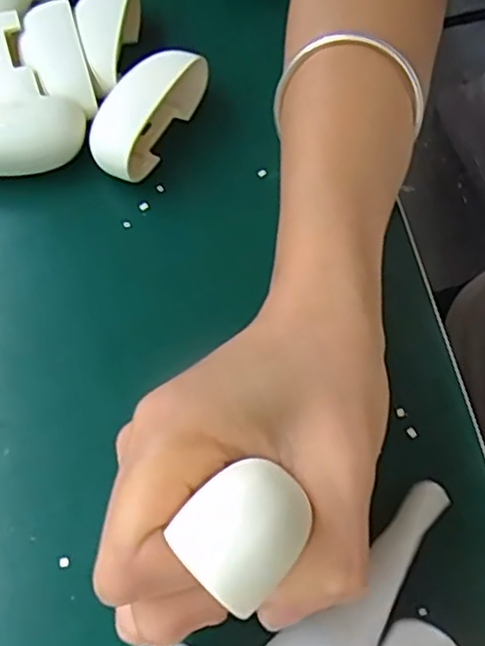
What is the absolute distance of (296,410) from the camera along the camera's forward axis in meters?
0.168

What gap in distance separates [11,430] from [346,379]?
12.4 cm

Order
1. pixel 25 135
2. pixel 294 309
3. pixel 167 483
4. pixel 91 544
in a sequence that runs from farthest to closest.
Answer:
pixel 25 135
pixel 91 544
pixel 294 309
pixel 167 483

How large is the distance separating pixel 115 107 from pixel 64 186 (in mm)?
40

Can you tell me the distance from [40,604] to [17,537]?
0.071 ft

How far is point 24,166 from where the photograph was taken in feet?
0.886

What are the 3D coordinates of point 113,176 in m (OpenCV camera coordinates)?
(-0.054, -0.061, 0.272)

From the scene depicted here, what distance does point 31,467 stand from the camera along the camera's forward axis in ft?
0.740

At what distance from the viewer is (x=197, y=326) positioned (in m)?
0.257

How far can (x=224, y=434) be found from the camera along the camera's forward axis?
0.160 metres

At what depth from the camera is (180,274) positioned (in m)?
0.266

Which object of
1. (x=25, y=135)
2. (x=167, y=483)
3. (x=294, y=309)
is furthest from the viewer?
(x=25, y=135)

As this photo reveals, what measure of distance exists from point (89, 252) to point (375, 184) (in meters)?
0.116

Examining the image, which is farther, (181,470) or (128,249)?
(128,249)

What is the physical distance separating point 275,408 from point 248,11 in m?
0.268

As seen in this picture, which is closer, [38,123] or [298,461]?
[298,461]

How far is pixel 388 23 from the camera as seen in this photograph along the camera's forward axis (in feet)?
0.854

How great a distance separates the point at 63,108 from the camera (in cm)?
27.2

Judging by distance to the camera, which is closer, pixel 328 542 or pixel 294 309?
pixel 328 542

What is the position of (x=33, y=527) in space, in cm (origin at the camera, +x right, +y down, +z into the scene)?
(-6.8, 6.6, 21.7)

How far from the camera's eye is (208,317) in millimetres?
259

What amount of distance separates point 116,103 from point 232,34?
0.385ft

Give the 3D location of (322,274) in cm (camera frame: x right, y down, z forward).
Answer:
(2.4, -1.5, 20.0)
